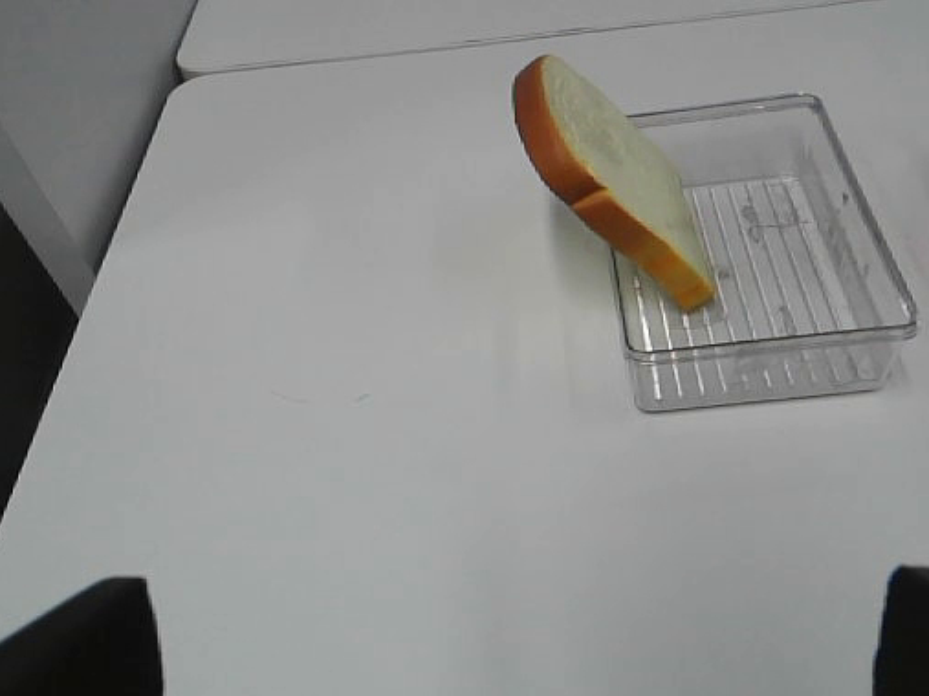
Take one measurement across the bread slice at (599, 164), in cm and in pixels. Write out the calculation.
Real size ~ 14.5 cm
Opposite edges: (515, 80), (713, 278)
Size in the image = sqrt((713 - 515)**2 + (278 - 80)**2) = 280 px
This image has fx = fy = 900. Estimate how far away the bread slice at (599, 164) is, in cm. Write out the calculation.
Distance from the camera = focal length * real size / size in the image = 900 * 14.5 / 280 = 46.6 cm
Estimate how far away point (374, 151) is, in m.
0.613
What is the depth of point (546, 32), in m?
0.688
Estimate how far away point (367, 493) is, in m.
0.433
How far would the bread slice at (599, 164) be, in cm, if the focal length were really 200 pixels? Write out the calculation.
Distance from the camera = focal length * real size / size in the image = 200 * 14.5 / 280 = 10.4 cm
